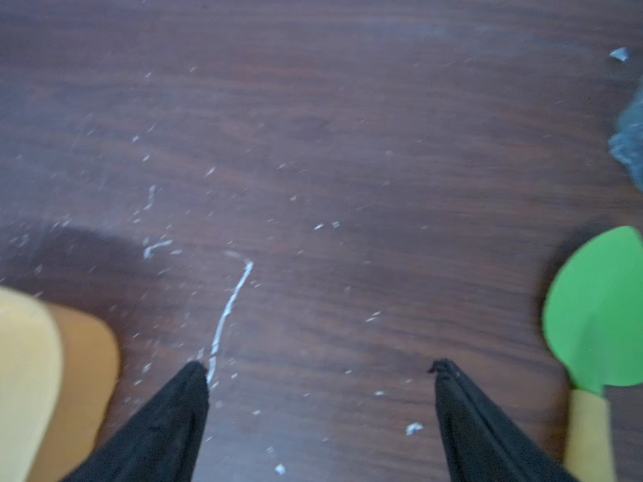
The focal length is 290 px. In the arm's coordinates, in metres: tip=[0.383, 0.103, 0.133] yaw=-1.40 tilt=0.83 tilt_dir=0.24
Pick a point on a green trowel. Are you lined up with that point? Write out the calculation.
Green trowel: pixel (606, 318)
Spot straight below the gripper: (328, 358)
Offset right in the picture ≈ 0.202 m
Offset up in the picture ≈ 0.027 m
Picture right, in the arm's axes = (cos(yaw), sin(yaw)) = (cos(-1.40), sin(-1.40)) = (0.170, -0.985)
Picture up, in the arm's axes = (-sin(yaw), cos(yaw)) = (0.985, 0.170)
Move = offset right × picture right + offset up × picture up = 0.202 × (0.170, -0.985) + 0.027 × (0.985, 0.170) = (0.061, -0.194) m
Goal = tip + move = (0.383, 0.103) + (0.061, -0.194) = (0.444, -0.091) m
Length of the move = √(0.061² + (-0.194)²) = 0.203 m
Lined up (within 0.02 m)? 0.203 ≥ 0.02, so no
